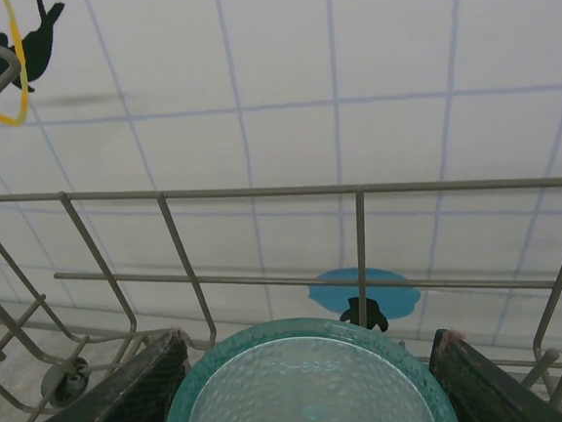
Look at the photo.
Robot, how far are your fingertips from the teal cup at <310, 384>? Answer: Roughly 0.010 m.
